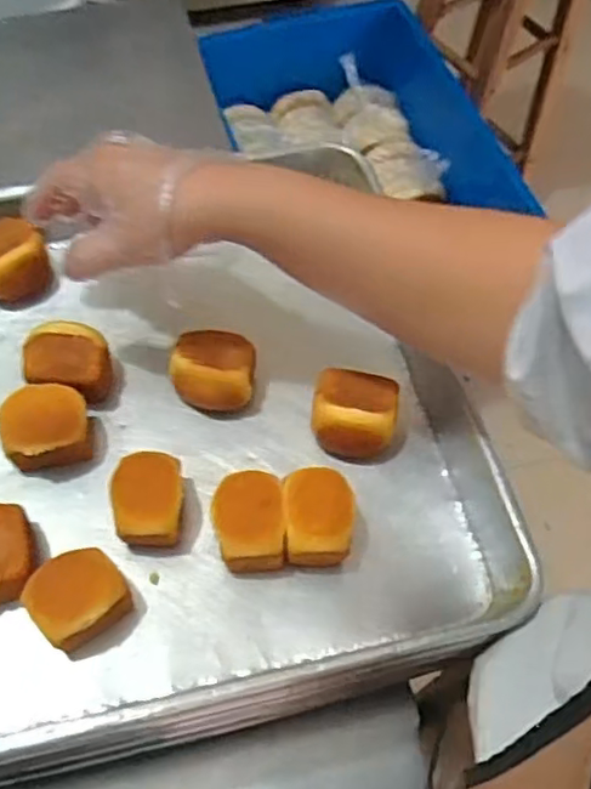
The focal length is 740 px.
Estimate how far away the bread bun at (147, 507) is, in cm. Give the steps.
Endpoints: (146, 450), (146, 551)
Actual size ≈ 6.6 cm
Apparent size = 551 - 450 = 101 px
Depth = focal length * actual size / apparent size = 740 * 6.6 / 101 = 48.4 cm
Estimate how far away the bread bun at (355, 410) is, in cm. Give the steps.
Endpoints: (355, 370), (355, 464)
Actual size ≈ 6.4 cm
Apparent size = 464 - 370 = 94 px
Depth = focal length * actual size / apparent size = 740 * 6.4 / 94 = 50.4 cm
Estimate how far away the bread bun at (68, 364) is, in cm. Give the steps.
Endpoints: (21, 364), (113, 364)
Actual size ≈ 6.7 cm
Apparent size = 113 - 21 = 92 px
Depth = focal length * actual size / apparent size = 740 * 6.7 / 92 = 53.9 cm
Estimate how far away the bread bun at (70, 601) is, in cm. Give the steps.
Endpoints: (33, 624), (119, 568)
Actual size ≈ 6.3 cm
Apparent size = sqrt((119 - 33)^2 + (624 - 568)^2) = 103 px
Depth = focal length * actual size / apparent size = 740 * 6.3 / 103 = 45.3 cm
